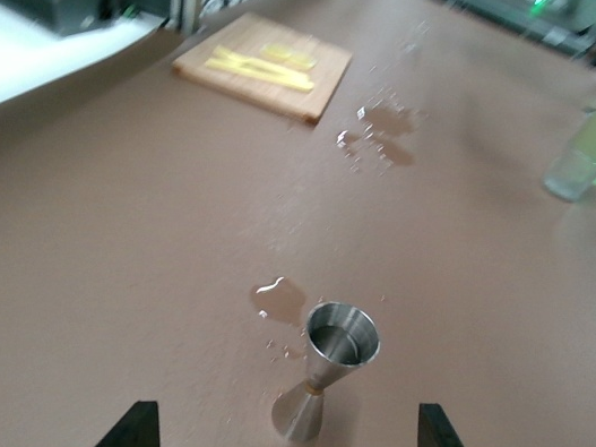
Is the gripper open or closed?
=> The gripper is open.
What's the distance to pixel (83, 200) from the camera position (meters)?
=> 0.451 metres
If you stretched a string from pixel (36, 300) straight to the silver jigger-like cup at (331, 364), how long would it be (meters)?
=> 0.248 metres
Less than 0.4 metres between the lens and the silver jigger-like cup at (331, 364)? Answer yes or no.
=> Yes
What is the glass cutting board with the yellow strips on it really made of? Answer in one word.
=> Wood
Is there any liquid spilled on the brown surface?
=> Yes, there are puddles and droplets of liquid on it.
